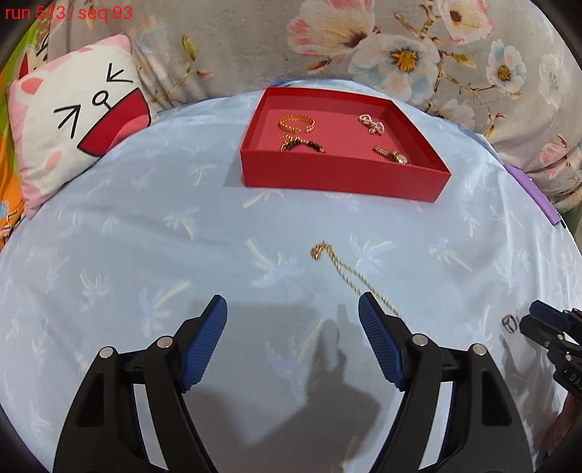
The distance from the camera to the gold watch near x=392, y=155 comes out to 29 cm.
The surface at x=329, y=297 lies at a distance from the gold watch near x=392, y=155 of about 24 cm.
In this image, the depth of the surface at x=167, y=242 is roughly 18 cm.
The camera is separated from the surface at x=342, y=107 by 37 cm.
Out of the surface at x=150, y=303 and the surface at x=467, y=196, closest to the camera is the surface at x=150, y=303.
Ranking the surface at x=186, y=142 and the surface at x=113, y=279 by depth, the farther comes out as the surface at x=186, y=142.
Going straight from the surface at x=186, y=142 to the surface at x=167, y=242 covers 22 cm.
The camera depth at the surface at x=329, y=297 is 15 cm.
